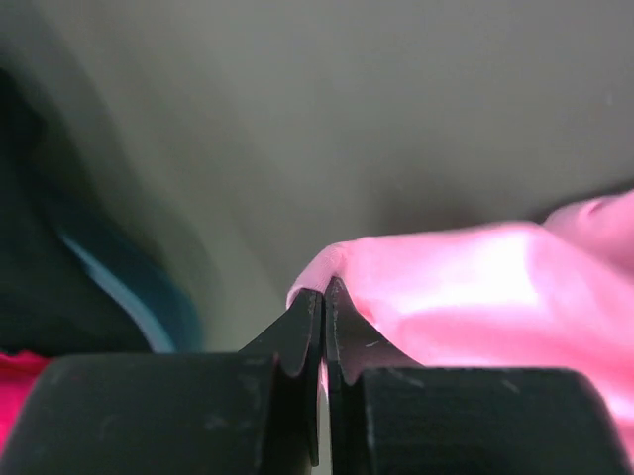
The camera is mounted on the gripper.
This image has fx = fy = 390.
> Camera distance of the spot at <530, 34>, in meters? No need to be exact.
0.19 meters.
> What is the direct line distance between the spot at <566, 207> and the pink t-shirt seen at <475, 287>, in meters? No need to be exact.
0.07 meters.
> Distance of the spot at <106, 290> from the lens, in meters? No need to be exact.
0.20 meters.
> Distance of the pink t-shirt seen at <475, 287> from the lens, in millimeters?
196 millimeters.
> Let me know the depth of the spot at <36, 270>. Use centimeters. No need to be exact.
19 centimeters.
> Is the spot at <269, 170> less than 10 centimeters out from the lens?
Nope.
